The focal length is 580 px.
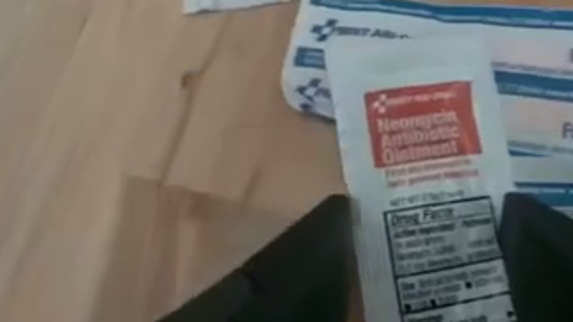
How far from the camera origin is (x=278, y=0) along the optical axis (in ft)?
0.379

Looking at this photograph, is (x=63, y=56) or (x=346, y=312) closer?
(x=346, y=312)

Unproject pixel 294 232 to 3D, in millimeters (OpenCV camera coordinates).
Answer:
(2, 11, 89)

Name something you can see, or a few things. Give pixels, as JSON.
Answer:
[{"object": "red-print packet", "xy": [374, 315]}]

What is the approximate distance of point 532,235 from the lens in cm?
8.7

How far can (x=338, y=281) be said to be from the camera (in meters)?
0.088

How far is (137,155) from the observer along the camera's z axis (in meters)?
0.115

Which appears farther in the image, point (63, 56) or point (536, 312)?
point (63, 56)

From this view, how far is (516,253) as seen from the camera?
0.307ft

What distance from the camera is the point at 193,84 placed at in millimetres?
116

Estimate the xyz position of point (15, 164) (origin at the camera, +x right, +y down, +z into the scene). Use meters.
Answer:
(-0.051, 0.000, 0.120)

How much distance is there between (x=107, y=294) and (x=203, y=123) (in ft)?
0.114

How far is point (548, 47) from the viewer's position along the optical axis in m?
0.099

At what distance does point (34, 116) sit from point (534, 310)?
10.0 centimetres

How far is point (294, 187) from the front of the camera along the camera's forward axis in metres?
0.106
